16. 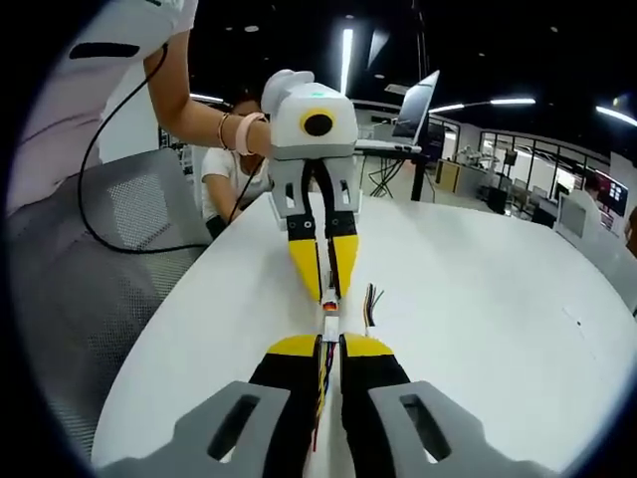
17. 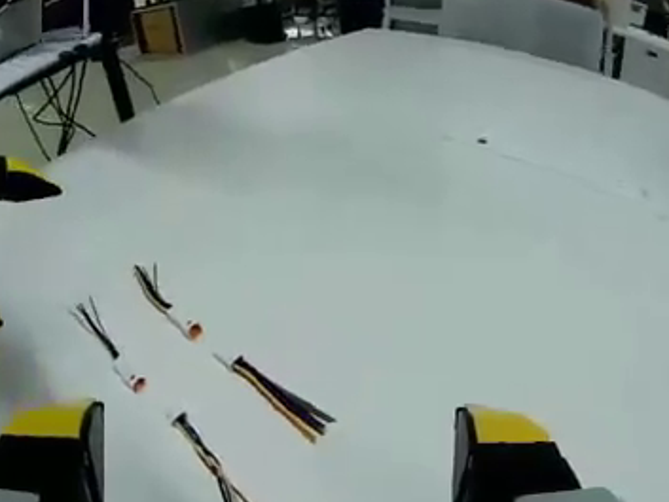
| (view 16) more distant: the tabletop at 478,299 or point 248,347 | the tabletop at 478,299 |
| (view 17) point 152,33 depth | 398.3 cm |
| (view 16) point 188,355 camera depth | 13.1 cm |
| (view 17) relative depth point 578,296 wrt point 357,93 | -31.9 cm |
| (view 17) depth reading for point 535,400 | 19.8 cm |
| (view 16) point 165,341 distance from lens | 13.6 cm |
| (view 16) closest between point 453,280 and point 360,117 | point 453,280 |
